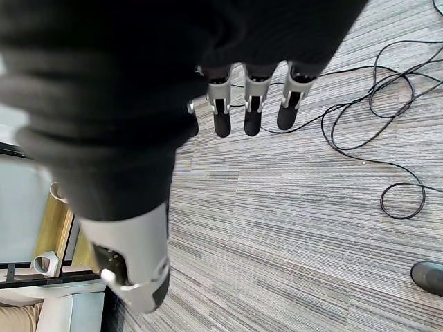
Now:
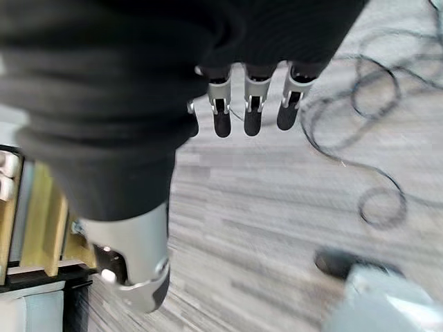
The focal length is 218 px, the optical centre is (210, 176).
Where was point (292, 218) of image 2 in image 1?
[315, 217]
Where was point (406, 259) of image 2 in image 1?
[430, 252]
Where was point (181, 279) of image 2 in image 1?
[208, 280]
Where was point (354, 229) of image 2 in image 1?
[376, 225]
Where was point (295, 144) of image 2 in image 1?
[317, 148]
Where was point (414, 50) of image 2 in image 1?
[428, 57]
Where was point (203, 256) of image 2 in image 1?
[229, 257]
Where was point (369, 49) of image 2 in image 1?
[383, 58]
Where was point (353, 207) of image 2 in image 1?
[374, 203]
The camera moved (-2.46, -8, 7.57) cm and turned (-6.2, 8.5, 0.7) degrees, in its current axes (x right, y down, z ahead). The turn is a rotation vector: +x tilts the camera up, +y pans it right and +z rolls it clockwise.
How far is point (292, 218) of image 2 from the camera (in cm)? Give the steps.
Match in image 1: (315, 217)
Lens distortion: small
With the camera's turn undone = (315, 217) rotated by (6.2, -8.5, -0.7) degrees = (277, 190)
Parallax in y = 190 − 218 = -28 px
Pixels from centre = 190 − 176 = 14 px
Depth = (focal length × move down − pixels from centre × move ahead) ÷ parallax = (218 × (-8) − 14 × 7.57) ÷ (-28) = (-1744 − 105.98) ÷ (-28) = -1849.98 ÷ (-28) = 66.1 cm
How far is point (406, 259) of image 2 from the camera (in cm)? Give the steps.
Match in image 1: (430, 252)
Lens distortion: small
With the camera's turn undone = (430, 252) rotated by (6.2, -8.5, -0.7) degrees = (369, 217)
Parallax in y = 217 − 259 = -42 px
Pixels from centre = 217 − 176 = 41 px
Depth = (focal length × move down − pixels from centre × move ahead) ÷ parallax = (218 × (-8) − 41 × 7.57) ÷ (-42) = (-1744 − 310.37) ÷ (-42) = -2054.37 ÷ (-42) = 48.9 cm
